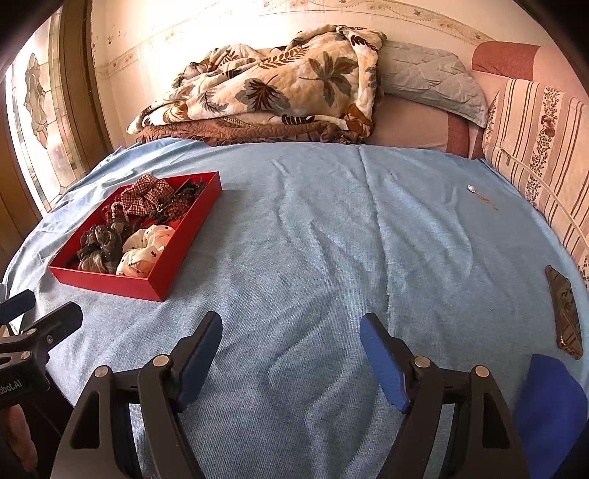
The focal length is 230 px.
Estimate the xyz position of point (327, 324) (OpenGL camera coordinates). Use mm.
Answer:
(30, -58, -179)

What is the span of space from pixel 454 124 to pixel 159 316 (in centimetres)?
81.7

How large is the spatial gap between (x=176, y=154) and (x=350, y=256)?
22.54 inches

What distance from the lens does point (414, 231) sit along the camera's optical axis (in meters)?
0.263

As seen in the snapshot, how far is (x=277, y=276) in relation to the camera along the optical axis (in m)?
0.222

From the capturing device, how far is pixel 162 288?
0.198 meters

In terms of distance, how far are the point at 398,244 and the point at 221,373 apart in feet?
0.761

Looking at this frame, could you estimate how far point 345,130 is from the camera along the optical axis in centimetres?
52.7

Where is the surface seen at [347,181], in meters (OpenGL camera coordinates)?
(0.097, 0.126, -0.367)

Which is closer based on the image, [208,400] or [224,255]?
[208,400]

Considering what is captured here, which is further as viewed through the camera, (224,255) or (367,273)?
(224,255)

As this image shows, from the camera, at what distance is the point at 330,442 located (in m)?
0.110

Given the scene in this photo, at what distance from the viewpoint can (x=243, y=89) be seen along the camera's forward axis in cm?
46.5

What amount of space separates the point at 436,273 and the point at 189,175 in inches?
15.48

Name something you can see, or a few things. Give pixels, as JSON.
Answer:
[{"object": "phone", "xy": [565, 313]}]

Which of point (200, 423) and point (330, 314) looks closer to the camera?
point (200, 423)

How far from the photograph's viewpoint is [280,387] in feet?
0.463

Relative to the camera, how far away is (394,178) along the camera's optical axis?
37.2 centimetres
